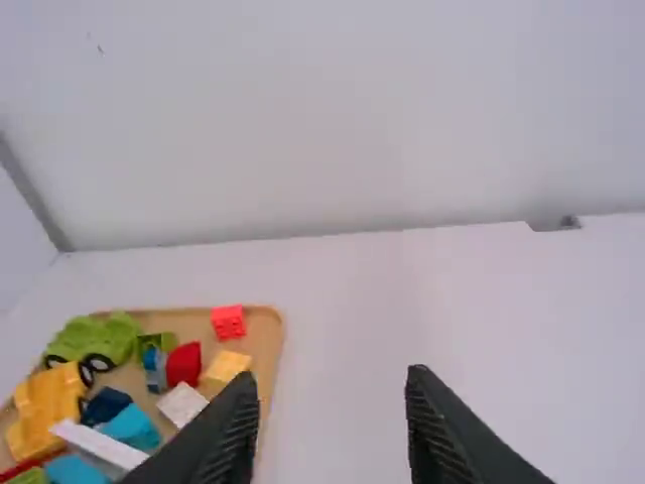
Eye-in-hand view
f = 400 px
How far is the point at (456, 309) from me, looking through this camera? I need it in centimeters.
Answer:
Estimated at 43.4 cm.
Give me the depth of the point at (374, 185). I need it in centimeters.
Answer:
That's 56.8 cm.
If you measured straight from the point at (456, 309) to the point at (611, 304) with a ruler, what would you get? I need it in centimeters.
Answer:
Roughly 16.1 cm in a straight line.
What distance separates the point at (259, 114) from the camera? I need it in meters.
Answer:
0.518 m from the camera.
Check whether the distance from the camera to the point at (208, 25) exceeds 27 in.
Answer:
No.
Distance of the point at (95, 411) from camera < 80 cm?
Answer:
Yes.
